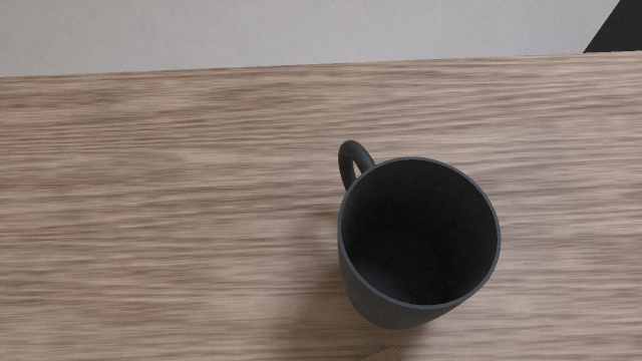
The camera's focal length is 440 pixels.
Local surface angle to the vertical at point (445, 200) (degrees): 2
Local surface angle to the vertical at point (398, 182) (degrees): 2
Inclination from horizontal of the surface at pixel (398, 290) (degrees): 0
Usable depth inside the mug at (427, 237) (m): 0.093
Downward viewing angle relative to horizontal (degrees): 63
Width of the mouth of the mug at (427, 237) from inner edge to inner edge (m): 0.077
